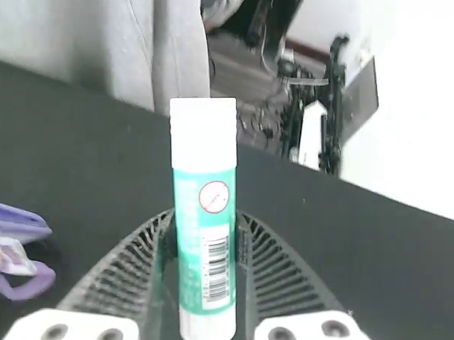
- distance between the floor near (239, 55) and the spot at pixel (337, 110) (millimeters): 619
- the floor near (239, 55) vs the spot at pixel (37, 175) closest: spot at pixel (37, 175)
- camera-nearest of the spot at pixel (355, 236) and the spot at pixel (200, 259): spot at pixel (200, 259)
